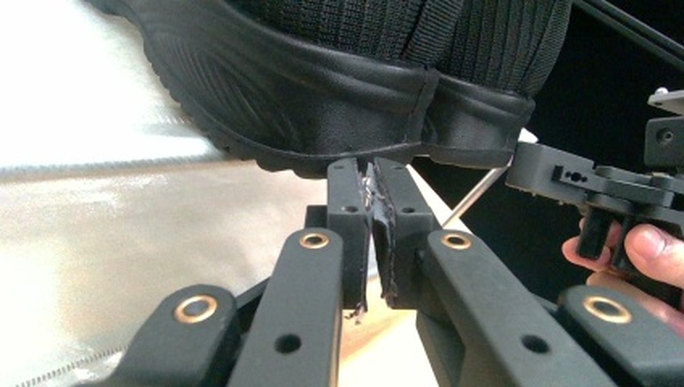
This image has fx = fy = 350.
What depth would a depth sensor at the camera report for point 86,342? Report lengths in cm.
23 centimetres.
Judging from the image, how far is point 400,332 from point 296,183? Report lengths in cm.
21 centimetres.
I need to know: is point 184,274 nearer the camera than point 576,194 is?
No.
Would you say point 400,332 sits under 24 centimetres away from the camera?
No.
